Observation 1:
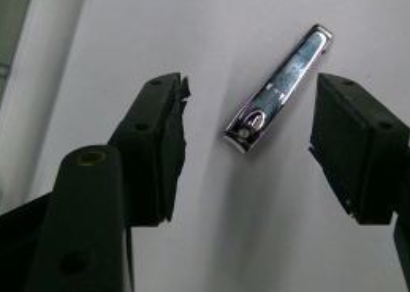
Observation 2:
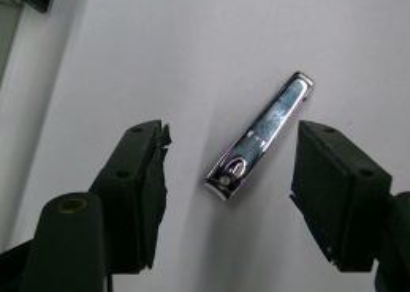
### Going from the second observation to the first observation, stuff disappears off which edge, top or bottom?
top

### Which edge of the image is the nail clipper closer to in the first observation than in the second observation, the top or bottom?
top

